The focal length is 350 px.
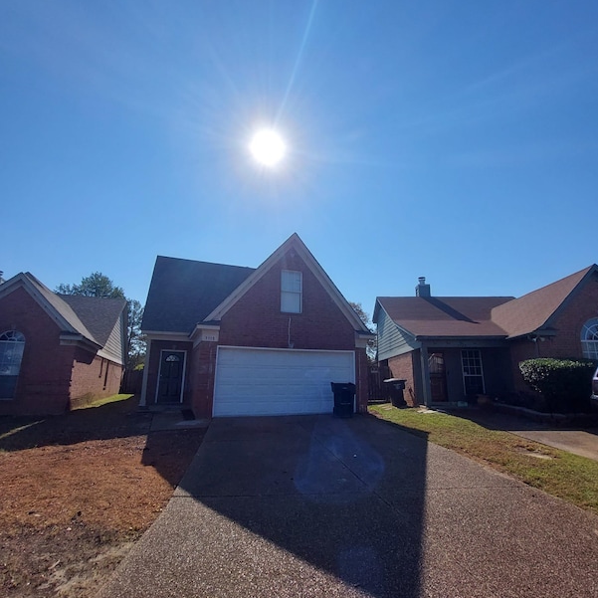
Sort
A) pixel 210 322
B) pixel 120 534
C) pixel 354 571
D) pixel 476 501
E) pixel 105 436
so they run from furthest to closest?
pixel 210 322 > pixel 105 436 > pixel 476 501 > pixel 120 534 > pixel 354 571

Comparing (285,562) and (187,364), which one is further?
(187,364)

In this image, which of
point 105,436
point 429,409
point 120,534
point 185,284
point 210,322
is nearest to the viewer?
point 120,534

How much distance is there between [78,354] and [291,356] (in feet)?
30.0

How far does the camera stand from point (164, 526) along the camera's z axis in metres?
3.81

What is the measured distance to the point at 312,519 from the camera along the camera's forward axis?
401 cm

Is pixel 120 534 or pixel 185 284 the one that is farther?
pixel 185 284

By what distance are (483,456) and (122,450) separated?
7.49 metres

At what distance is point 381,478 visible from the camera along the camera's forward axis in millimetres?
5484

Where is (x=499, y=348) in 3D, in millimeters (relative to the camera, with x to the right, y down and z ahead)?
(9423, 2355, 16230)

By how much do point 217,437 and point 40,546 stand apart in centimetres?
519

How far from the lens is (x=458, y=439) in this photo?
8605 millimetres

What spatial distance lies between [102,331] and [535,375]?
2105 cm

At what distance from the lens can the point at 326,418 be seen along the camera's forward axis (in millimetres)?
11569

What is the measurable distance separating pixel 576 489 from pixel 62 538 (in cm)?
663

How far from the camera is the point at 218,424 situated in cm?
1017

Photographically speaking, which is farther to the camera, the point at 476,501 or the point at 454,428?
the point at 454,428

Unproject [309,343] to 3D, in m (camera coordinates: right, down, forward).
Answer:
(0.41, 1.67, 12.86)

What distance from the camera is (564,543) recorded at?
11.5ft

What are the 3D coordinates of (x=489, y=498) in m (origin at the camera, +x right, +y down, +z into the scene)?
(2.55, 2.69, 4.67)

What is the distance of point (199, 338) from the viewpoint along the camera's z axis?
12985 mm

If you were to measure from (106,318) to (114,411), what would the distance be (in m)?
8.69

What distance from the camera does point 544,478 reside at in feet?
18.2
